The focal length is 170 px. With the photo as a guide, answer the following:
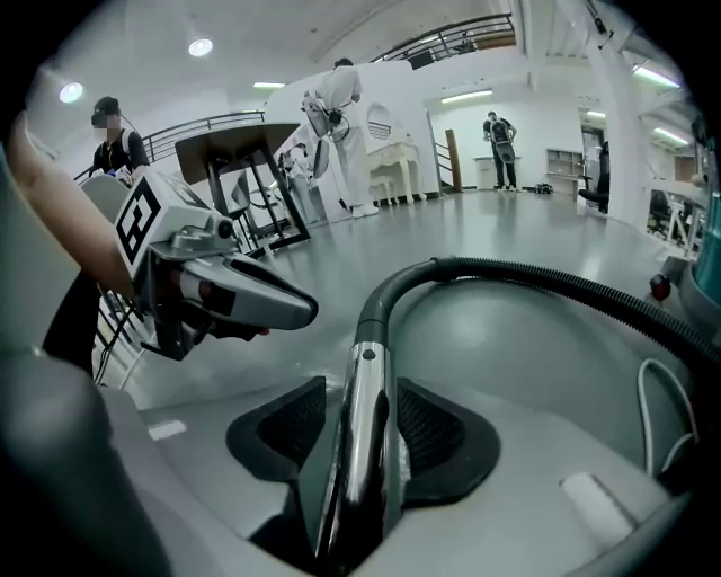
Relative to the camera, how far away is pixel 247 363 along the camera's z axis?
0.809 feet

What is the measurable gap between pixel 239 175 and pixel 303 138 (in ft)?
8.163

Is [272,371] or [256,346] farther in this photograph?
[256,346]

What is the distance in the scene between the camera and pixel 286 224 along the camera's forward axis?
3390 mm

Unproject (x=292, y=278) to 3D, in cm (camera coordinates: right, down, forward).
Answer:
(-22.4, -4.2, 53.9)

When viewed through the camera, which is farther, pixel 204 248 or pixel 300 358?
pixel 300 358

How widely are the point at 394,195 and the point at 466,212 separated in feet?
5.496

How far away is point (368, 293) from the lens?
35.5 centimetres

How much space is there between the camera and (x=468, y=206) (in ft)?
3.753

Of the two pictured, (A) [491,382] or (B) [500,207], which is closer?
(A) [491,382]

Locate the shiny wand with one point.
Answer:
(363, 440)

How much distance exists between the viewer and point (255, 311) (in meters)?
0.109

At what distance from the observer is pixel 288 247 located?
1.123 meters

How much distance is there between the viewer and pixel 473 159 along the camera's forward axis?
298.3 centimetres

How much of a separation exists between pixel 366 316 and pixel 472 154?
550.0 cm

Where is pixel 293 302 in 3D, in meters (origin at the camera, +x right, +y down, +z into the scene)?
(-0.049, 0.008, 0.120)

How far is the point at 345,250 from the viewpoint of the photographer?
0.680m

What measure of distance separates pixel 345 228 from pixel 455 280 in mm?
1097
